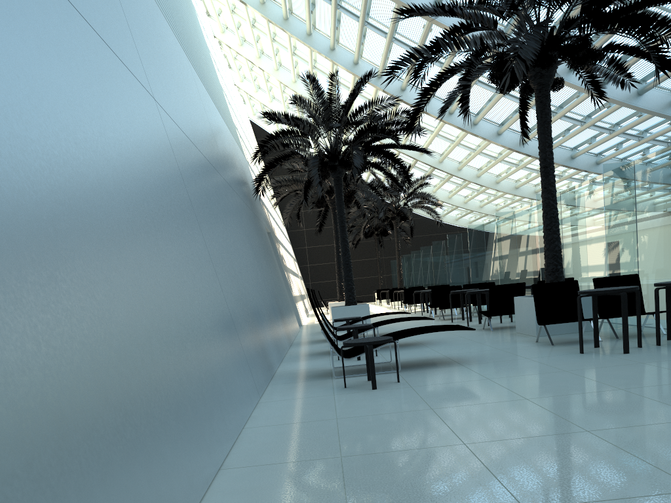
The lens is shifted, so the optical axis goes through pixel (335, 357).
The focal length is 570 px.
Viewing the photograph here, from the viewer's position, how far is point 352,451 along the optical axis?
12.7 feet

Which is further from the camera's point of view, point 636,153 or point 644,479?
point 636,153

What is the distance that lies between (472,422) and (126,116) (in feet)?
11.6

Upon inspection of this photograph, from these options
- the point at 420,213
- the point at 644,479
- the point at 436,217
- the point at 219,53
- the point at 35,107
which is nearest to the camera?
the point at 35,107

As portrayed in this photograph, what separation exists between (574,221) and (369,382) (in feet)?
23.5

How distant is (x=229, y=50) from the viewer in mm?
27790

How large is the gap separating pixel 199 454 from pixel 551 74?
9006 millimetres

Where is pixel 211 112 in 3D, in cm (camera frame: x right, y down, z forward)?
(-258, -514, 1195)

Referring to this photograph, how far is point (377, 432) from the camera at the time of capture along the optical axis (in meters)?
4.30

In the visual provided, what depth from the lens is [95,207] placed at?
3.05 meters

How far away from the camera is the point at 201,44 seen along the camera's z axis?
15.7 m

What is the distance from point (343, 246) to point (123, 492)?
44.4ft

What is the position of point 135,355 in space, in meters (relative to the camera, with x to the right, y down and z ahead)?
(-1.02, -0.01, 2.91)

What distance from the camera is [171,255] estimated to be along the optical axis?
4362 mm

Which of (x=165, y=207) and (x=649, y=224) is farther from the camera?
(x=649, y=224)

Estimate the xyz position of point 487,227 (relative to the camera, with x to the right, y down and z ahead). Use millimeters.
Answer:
(4574, -3927, 17226)

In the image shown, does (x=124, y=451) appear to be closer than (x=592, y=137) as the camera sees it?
Yes

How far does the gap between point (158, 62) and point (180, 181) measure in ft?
7.15

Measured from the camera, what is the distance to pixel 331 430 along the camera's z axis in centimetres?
450

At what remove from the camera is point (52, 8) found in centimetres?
344

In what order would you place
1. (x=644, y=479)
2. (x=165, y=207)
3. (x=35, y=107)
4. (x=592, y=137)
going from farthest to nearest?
(x=592, y=137), (x=165, y=207), (x=644, y=479), (x=35, y=107)

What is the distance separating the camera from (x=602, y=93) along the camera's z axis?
10932mm

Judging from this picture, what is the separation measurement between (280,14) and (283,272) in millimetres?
9292
